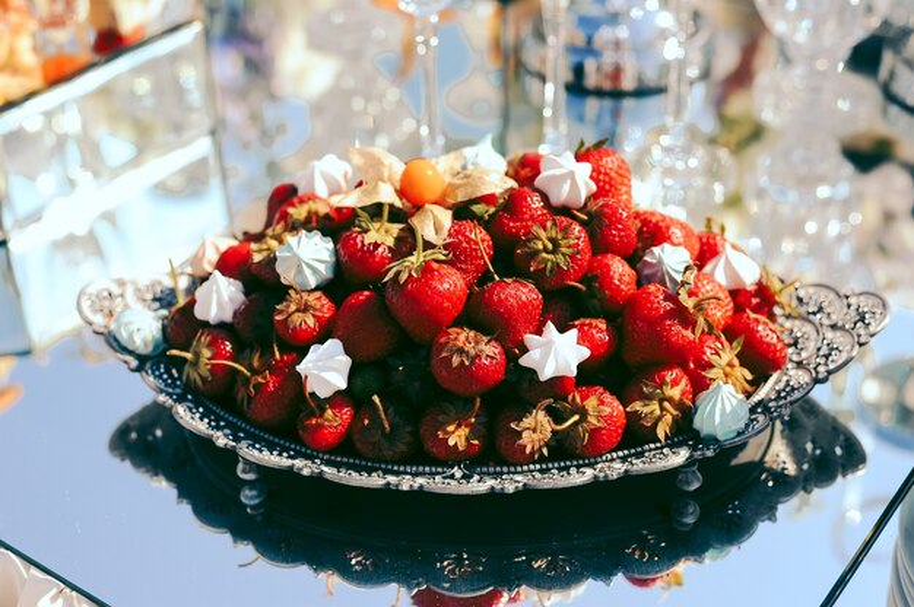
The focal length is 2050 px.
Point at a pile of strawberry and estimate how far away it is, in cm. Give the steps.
Position in the image: (481, 323)
Endpoints: (165, 331), (770, 318)
Apparent span = sqrt((770 - 165)**2 + (331 - 318)**2) = 605 px
Physical span ~ 27.3 cm
Distance from the camera = focal length * physical span / apparent span = 2050 * 27.3 / 605 = 92.5 cm
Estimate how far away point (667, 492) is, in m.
0.953
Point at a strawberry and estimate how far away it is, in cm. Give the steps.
Position in the image: (424, 294)
Endpoints: (418, 238), (429, 342)
Apparent span = sqrt((429 - 418)**2 + (342 - 238)**2) = 105 px
Physical span ~ 4.6 cm
Distance from the camera = focal length * physical span / apparent span = 2050 * 4.6 / 105 = 89.8 cm
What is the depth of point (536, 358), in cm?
90.1
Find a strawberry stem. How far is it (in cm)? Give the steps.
Position in the image: (484, 251)
Endpoints: (473, 225), (495, 279)
Apparent span = sqrt((495 - 473)**2 + (279 - 225)**2) = 58 px
Physical span ~ 2.6 cm
Distance from the camera = focal length * physical span / apparent span = 2050 * 2.6 / 58 = 91.9 cm
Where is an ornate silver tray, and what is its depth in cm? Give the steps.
Position in the image: (206, 419)
Endpoints: (159, 401), (884, 326)
Apparent span = sqrt((884 - 159)**2 + (401 - 326)**2) = 729 px
Physical span ~ 33.6 cm
Distance from the camera = focal length * physical span / apparent span = 2050 * 33.6 / 729 = 94.5 cm
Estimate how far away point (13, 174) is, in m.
1.241
